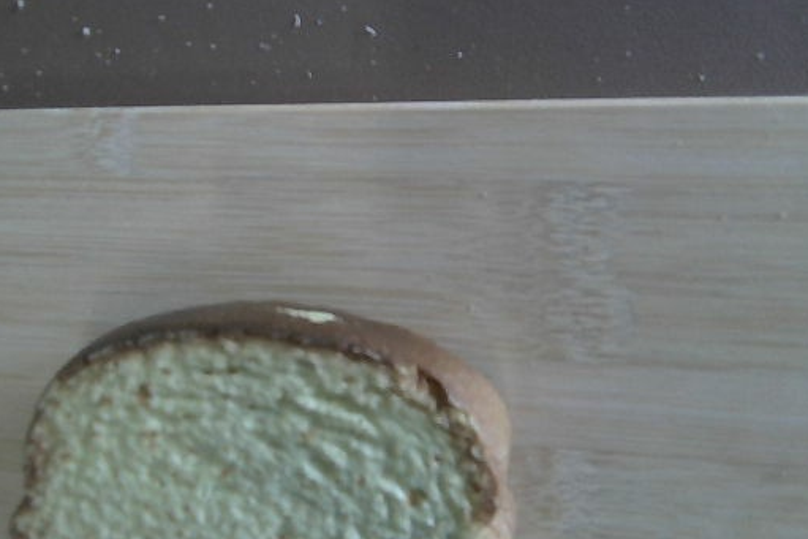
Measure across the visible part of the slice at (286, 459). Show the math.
True size ≈ 10.4 cm
Endpoints: (27, 459), (506, 459)
Size in the image = 506 - 27 = 479 px
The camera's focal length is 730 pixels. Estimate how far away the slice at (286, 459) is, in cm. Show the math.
Depth = focal length × true size / size in the image = 730 × 10.4 / 479 = 15.8 cm
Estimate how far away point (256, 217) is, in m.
0.168
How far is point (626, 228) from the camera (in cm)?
15.2
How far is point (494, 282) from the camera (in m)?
0.158
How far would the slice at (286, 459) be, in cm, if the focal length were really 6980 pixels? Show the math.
Depth = focal length × true size / size in the image = 6980 × 10.4 / 479 = 151.5 cm
